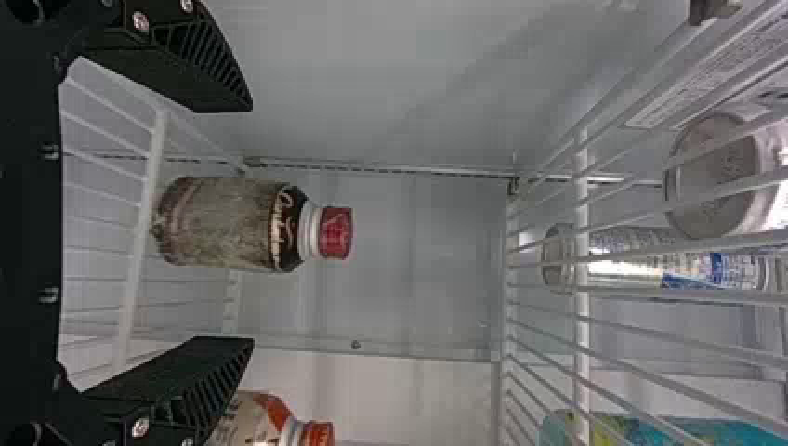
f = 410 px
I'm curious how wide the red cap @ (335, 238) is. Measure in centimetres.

2

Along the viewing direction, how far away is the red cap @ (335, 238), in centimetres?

28

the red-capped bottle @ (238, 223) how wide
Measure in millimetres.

60

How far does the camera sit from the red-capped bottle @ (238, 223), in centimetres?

26

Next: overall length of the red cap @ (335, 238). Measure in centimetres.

3

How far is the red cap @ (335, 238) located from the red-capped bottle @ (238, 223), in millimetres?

63

